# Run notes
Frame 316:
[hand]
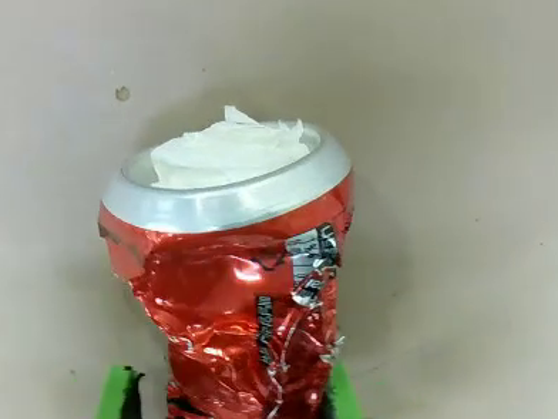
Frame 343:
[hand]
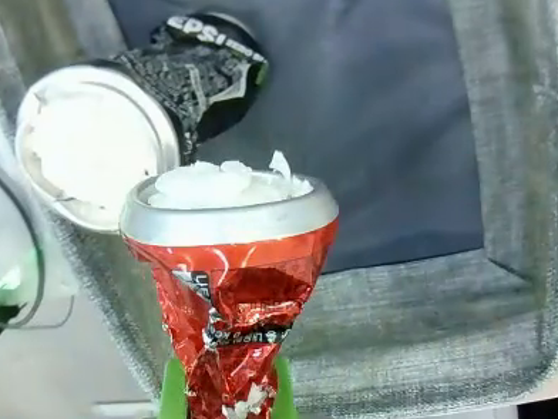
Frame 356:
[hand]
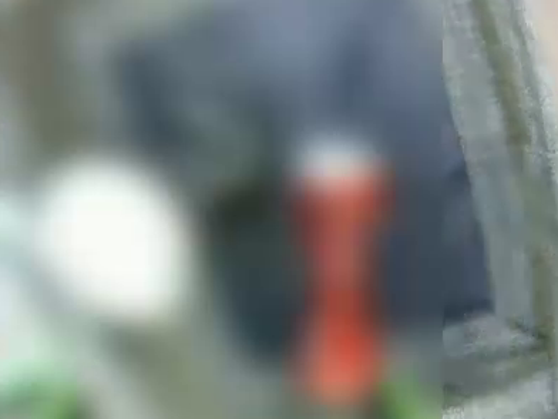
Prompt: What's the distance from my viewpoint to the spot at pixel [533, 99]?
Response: Roughly 7.1in

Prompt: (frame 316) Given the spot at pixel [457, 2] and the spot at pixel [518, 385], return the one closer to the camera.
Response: The spot at pixel [457, 2]

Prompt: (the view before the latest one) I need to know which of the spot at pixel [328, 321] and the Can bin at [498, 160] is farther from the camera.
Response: The spot at pixel [328, 321]

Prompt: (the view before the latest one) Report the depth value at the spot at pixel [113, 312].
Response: Roughly 9.4in

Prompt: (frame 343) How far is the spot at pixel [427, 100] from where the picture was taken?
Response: Roughly 9.8in

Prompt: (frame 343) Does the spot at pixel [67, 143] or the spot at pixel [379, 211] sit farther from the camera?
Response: The spot at pixel [379, 211]

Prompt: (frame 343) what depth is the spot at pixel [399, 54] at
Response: Roughly 9.5in

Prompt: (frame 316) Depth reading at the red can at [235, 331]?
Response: Roughly 4.4in

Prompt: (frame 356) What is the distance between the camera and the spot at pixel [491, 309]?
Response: Roughly 11.1in

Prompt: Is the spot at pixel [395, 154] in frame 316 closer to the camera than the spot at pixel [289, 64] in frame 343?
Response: Yes

